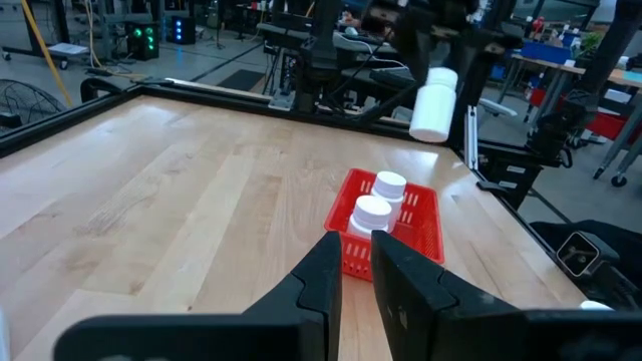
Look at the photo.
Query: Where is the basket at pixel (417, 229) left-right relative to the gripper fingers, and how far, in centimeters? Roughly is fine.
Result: It's 10 cm right.
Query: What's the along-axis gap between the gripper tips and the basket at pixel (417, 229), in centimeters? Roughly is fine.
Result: Close to 26 cm.
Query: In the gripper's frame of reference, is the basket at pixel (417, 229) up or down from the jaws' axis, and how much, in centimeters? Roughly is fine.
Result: It's 13 cm down.
